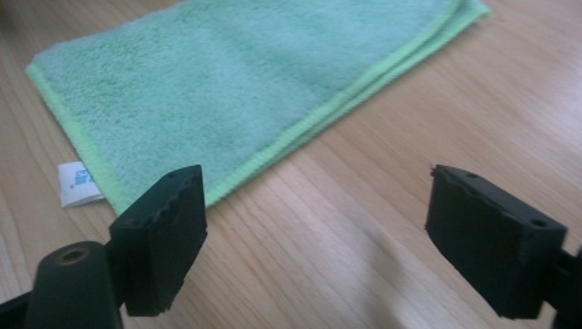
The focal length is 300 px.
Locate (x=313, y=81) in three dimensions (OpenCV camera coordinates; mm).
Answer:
(13, -46, 167)

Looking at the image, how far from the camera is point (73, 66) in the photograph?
169 mm

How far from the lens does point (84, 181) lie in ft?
0.464

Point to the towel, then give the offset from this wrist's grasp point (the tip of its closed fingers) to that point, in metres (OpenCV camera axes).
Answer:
[227,88], offset (-0.043, -0.048, 0.049)

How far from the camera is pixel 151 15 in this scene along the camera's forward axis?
194 millimetres

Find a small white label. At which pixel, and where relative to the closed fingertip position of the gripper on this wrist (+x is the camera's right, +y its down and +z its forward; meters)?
[76, 183], offset (-0.111, 0.002, 0.028)

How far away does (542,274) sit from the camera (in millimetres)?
63

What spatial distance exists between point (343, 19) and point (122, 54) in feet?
0.454

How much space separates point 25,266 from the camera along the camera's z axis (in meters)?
0.123

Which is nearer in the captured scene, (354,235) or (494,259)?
(494,259)

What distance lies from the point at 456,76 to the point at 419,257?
0.114 metres

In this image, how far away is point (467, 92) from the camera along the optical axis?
17.0cm

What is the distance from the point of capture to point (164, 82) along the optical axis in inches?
6.64

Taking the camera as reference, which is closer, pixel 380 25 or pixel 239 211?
pixel 239 211

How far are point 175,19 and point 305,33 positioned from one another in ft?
0.278

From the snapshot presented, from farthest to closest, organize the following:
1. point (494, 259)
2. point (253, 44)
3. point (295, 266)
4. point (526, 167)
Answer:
1. point (253, 44)
2. point (526, 167)
3. point (295, 266)
4. point (494, 259)

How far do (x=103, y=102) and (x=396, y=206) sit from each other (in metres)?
0.163

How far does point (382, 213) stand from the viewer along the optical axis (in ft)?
0.442

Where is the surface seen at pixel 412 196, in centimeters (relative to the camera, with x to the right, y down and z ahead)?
(5.7, 1.5, 13.9)
